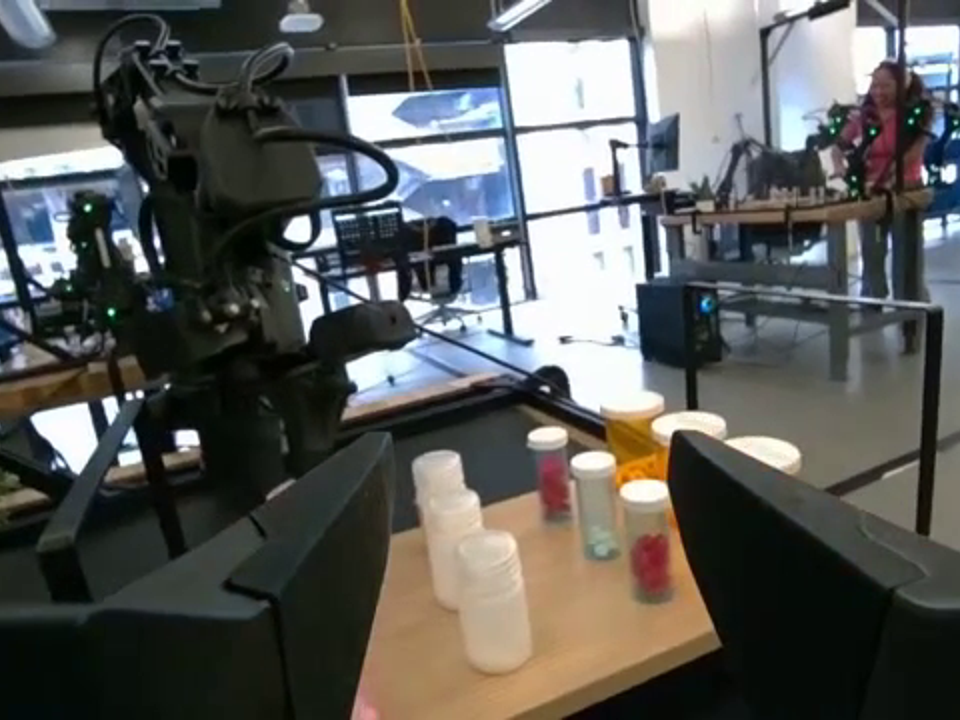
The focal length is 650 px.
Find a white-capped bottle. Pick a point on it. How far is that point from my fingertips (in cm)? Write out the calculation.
Where the fingertips would meet: pixel (545, 472), depth ≈ 10.9 cm
White-capped bottle: pixel (495, 621), depth ≈ 32.8 cm
Ahead = object depth - fingertip depth = 32.8 - 10.9 = 21.9 cm
Right of the fingertips ≈ -0.4 cm
Down from the fingertips ≈ 11.2 cm
Distance = sqrt(ahead^2 + right^2 + down^2) = sqrt(21.9^2 + (-0.4)^2 + 11.2^2) = 24.6 cm
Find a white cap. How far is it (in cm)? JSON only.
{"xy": [549, 439], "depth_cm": 45.4}
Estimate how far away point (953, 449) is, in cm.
235.3
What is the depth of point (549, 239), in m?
4.03
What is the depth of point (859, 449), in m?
2.43
